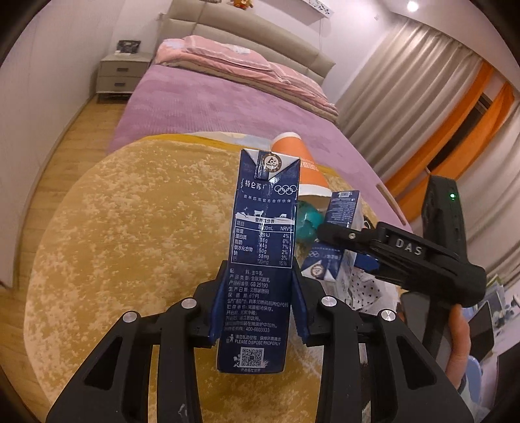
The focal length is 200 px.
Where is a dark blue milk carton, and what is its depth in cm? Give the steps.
Position in the image: (263, 247)
Edge pixels: (228, 259), (291, 266)
Size in pixels = √((291 - 228)² + (266 - 259)²) = 63 px
Actual size ≈ 3.2 cm
Depth = focal length · actual size / size in pixels = 200 · 3.2 / 63 = 10.2 cm
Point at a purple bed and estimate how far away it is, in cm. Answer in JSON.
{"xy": [201, 104], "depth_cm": 74.2}
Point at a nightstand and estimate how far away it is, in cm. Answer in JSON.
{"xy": [122, 75], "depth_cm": 108.0}
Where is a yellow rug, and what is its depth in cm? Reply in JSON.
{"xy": [130, 228], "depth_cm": 15.1}
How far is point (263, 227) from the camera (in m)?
0.10
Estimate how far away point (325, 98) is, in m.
1.69
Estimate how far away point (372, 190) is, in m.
1.11
